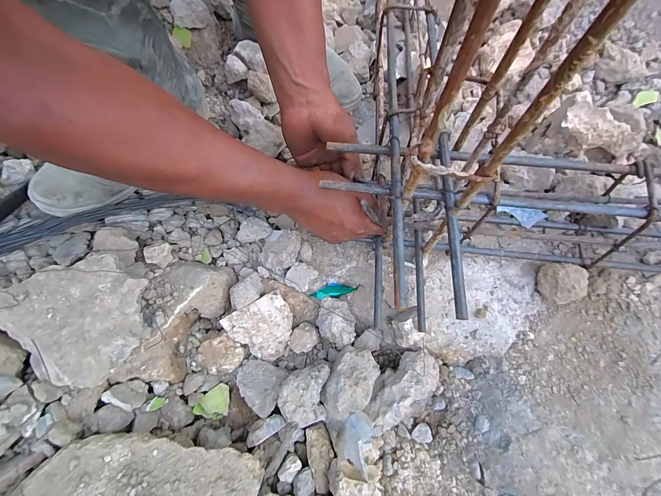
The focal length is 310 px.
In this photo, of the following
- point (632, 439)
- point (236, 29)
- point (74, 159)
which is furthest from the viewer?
point (236, 29)

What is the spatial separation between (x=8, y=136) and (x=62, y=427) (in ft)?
0.870

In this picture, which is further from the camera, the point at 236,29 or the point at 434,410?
the point at 236,29

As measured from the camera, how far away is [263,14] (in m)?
0.310

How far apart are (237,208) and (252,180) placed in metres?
0.165

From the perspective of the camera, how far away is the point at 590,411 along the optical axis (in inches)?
14.25

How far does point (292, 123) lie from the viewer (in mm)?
380

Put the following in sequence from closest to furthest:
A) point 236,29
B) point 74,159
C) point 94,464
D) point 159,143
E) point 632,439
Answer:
1. point 74,159
2. point 159,143
3. point 94,464
4. point 632,439
5. point 236,29

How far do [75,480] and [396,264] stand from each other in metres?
0.336

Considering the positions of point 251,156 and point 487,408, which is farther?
point 487,408

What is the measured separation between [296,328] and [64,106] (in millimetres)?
316

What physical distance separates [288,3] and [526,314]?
0.456 metres

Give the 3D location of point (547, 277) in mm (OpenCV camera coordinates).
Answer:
(279, 38, 396)

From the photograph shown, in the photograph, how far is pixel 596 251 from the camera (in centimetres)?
43.4

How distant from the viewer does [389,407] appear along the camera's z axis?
0.327m

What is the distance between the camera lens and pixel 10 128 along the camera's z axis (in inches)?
7.51

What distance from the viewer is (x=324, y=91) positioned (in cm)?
36.2

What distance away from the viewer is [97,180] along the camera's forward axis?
36.1 centimetres

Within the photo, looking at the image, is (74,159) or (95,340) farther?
(95,340)

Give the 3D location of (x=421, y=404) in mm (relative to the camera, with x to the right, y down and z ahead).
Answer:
(116, 200, 393)

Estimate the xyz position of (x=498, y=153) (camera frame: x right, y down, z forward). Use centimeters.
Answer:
(12.0, -6.7, 21.9)

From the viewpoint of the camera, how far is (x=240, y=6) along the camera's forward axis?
1.561ft

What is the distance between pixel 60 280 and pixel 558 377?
0.568 m
